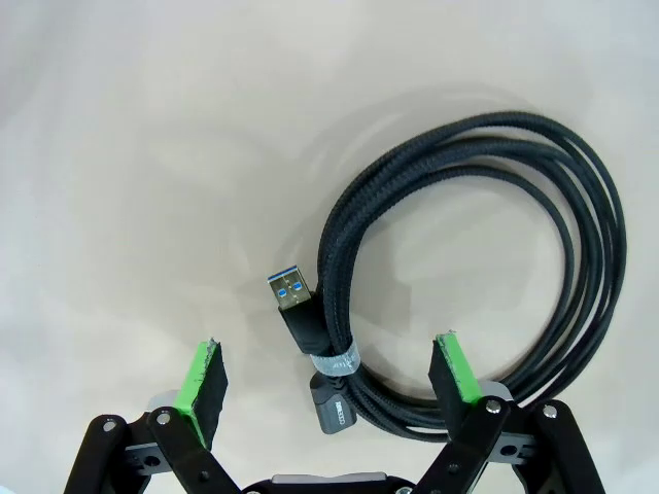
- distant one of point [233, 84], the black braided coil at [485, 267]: The black braided coil at [485, 267].
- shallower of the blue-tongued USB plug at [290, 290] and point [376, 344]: The blue-tongued USB plug at [290, 290].
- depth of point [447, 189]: 6 inches.
